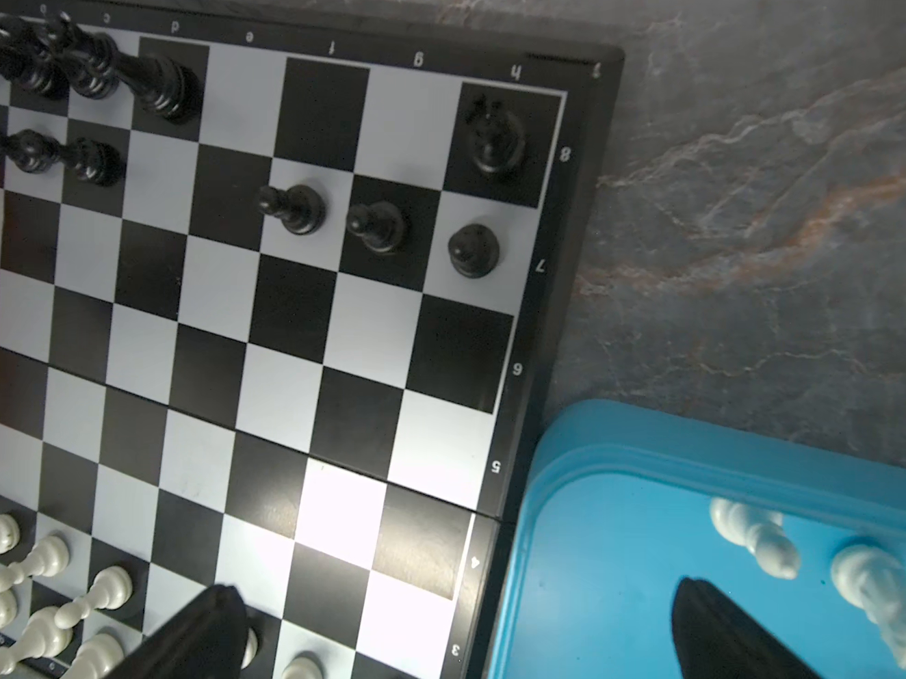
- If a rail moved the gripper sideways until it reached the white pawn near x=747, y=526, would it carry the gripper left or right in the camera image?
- Right.
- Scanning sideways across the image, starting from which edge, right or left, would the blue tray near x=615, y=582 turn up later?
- Left.
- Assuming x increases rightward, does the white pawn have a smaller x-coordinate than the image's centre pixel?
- No.
